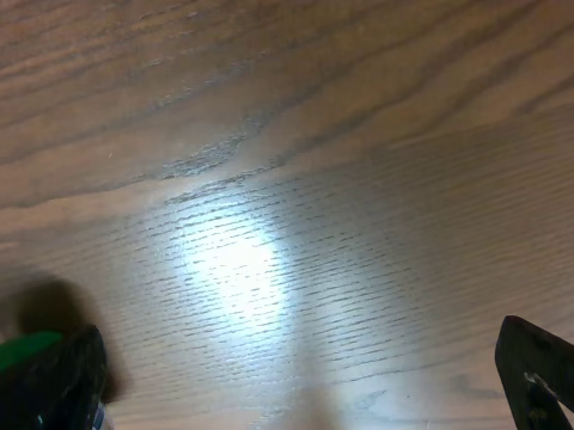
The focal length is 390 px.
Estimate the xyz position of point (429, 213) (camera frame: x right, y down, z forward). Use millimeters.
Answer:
(81, -1, 218)

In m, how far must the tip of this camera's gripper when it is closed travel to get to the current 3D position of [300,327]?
0.164

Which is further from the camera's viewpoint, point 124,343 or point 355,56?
point 124,343

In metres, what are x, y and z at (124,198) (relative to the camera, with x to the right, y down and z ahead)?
(-0.088, -0.009, 0.213)

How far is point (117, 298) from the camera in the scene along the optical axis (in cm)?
24.2

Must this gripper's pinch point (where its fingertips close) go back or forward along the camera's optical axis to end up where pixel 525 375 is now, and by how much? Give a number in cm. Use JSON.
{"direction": "back", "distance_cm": 1.7}

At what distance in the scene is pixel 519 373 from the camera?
8.1cm

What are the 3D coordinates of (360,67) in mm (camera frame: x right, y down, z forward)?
(35, -70, 184)

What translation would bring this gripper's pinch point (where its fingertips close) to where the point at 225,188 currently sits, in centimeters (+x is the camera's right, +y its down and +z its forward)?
(-3.4, -4.9, 11.5)

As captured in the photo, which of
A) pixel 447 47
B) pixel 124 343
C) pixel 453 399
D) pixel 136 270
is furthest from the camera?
pixel 453 399

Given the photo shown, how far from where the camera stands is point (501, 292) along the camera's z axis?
9.56 inches

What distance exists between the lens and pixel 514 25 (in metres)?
0.176

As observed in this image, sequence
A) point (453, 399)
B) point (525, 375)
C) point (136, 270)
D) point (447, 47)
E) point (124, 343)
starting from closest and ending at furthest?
1. point (525, 375)
2. point (447, 47)
3. point (136, 270)
4. point (124, 343)
5. point (453, 399)

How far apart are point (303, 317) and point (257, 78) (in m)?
0.148

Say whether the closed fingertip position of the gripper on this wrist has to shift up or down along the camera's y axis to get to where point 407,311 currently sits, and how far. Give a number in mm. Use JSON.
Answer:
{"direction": "down", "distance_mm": 27}

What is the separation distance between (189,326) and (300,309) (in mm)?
73

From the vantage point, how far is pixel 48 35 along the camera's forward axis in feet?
0.580

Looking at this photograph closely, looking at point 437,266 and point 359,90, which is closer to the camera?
point 359,90

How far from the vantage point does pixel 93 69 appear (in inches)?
7.22

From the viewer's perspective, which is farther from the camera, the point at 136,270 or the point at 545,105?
the point at 136,270

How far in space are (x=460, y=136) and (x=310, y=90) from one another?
8.2 centimetres

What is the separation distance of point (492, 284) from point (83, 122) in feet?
0.825

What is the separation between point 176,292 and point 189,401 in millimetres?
99

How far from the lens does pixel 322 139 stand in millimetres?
199

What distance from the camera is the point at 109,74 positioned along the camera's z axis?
185mm

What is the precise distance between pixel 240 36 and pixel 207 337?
184 millimetres

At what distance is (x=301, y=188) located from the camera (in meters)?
0.211
